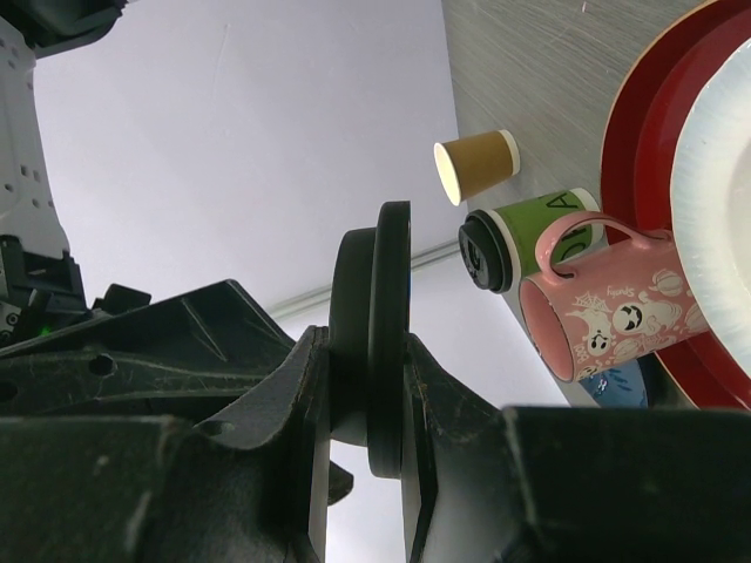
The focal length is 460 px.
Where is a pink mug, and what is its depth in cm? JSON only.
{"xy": [611, 305], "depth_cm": 31.8}
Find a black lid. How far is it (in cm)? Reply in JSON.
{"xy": [484, 246], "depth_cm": 45.0}
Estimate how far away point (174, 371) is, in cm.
16.3
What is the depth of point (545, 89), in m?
0.445
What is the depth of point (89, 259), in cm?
86.2
